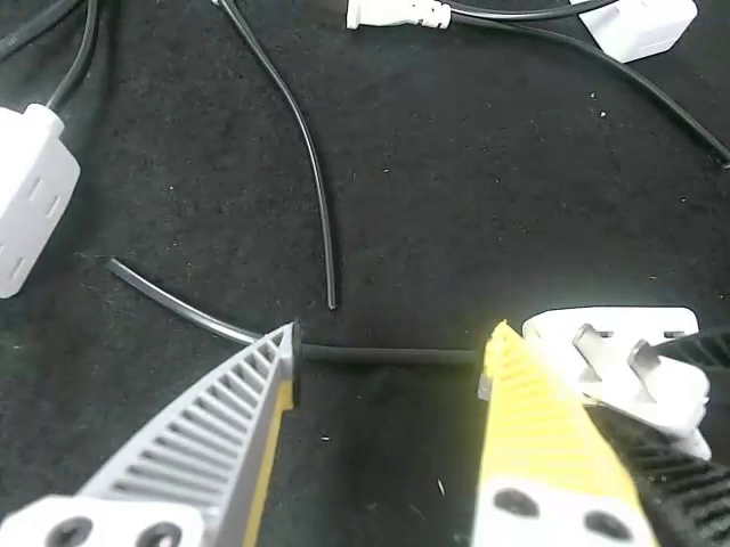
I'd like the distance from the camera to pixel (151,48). 18.9 centimeters.
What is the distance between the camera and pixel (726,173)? The camera is 19.8 centimeters from pixel (726,173).
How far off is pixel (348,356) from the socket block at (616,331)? Somewhere around 8.0 centimeters.
